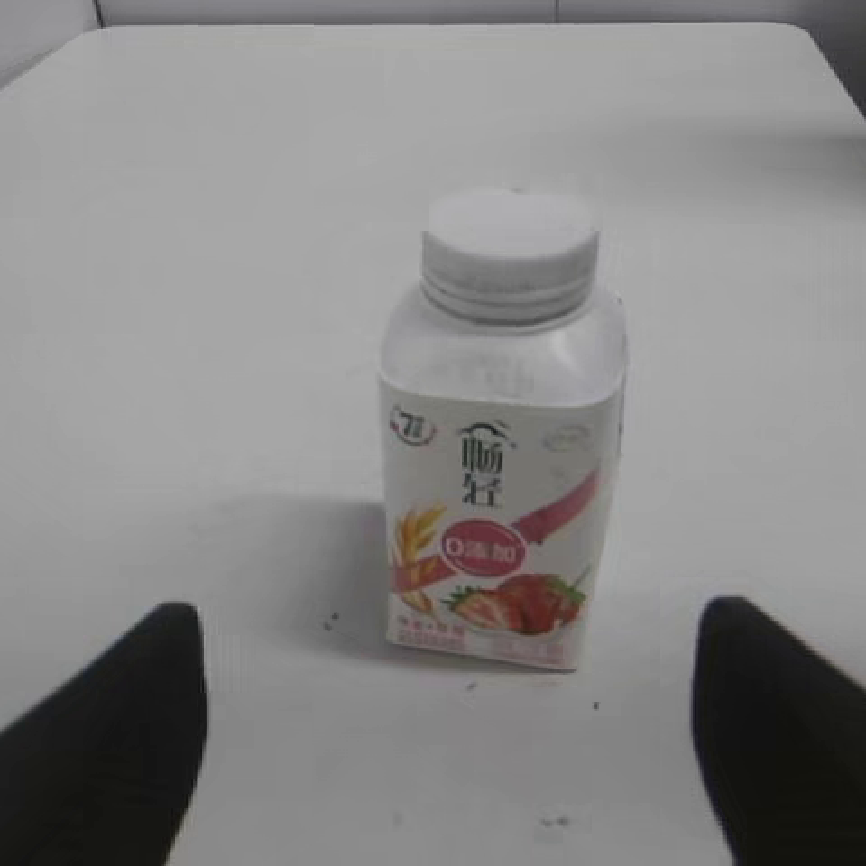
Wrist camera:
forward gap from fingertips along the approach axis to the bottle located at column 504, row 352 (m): 0.079
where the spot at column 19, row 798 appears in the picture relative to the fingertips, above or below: below
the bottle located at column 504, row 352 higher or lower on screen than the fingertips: higher
